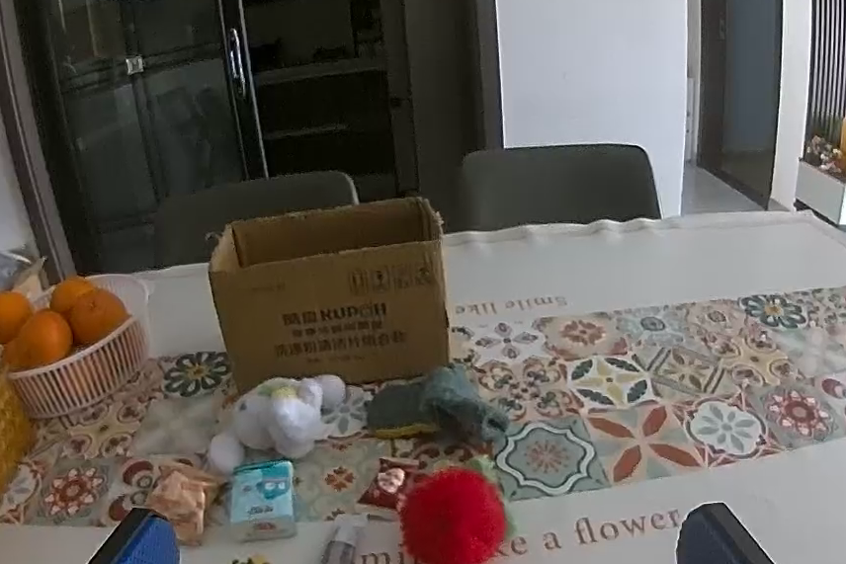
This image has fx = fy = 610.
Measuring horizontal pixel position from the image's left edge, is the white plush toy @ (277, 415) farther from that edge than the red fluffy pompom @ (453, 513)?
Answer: No
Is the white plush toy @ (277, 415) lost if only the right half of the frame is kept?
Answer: Yes
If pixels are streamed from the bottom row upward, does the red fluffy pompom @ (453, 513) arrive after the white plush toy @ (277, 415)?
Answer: No
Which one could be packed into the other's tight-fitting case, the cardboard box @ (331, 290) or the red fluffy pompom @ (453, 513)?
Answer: The red fluffy pompom
